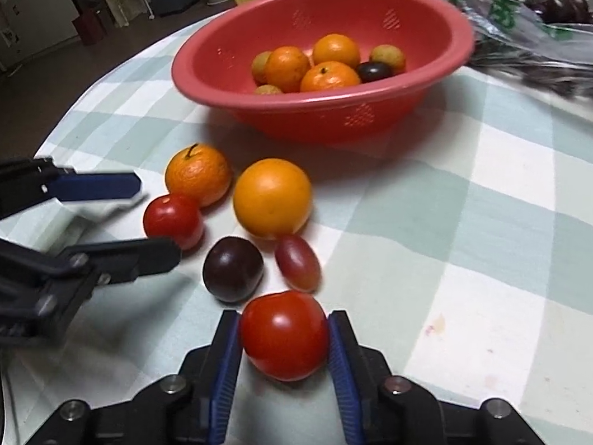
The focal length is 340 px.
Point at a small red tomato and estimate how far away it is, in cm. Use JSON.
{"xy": [283, 329], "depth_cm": 10.6}
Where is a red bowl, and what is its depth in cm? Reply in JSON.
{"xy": [436, 38], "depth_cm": 18.6}
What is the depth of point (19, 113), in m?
1.937
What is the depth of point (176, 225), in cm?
16.2
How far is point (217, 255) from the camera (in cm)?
14.6
